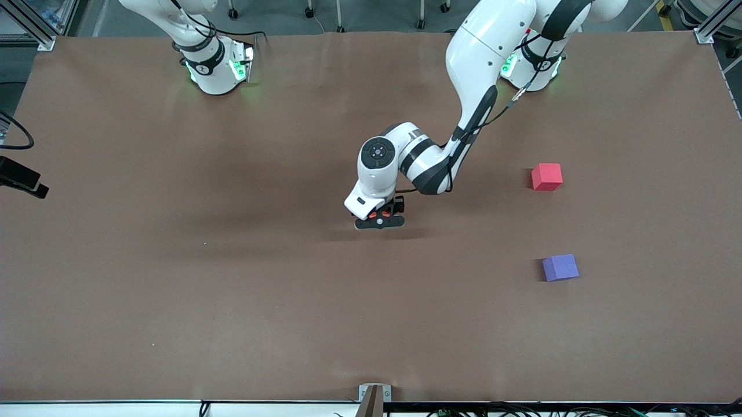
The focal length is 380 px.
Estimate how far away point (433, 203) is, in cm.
114.5
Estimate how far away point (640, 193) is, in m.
1.15
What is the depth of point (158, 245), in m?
1.11
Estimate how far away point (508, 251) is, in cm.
108.5
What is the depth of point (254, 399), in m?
0.96
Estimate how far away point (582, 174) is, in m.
1.17
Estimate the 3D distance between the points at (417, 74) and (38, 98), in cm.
129.0
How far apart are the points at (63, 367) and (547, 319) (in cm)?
127.6
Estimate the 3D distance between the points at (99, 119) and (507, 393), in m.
1.49
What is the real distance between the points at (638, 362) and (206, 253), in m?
1.19
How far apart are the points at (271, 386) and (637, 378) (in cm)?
92.7
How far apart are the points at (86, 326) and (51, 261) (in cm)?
23.2
